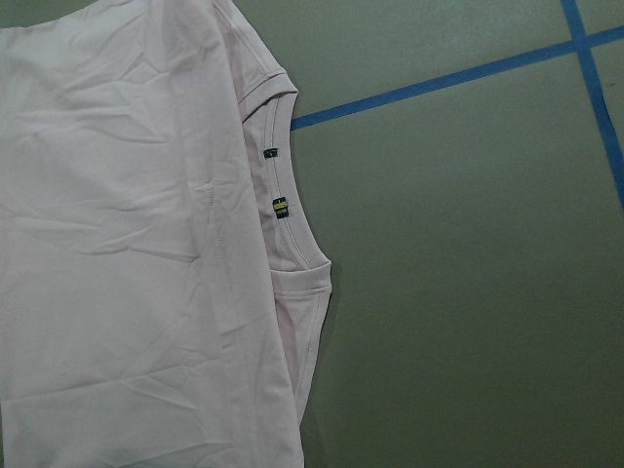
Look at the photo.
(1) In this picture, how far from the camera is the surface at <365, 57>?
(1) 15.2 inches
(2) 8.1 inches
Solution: (1)
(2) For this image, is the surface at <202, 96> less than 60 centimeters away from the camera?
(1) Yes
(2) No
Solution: (1)
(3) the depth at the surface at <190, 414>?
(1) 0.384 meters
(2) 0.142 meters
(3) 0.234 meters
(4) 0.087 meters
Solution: (1)
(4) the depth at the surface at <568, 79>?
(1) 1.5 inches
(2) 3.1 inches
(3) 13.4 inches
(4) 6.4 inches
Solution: (3)
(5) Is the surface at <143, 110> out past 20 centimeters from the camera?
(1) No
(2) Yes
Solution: (2)
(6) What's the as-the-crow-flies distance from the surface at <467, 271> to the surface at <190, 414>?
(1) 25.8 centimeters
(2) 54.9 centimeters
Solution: (1)
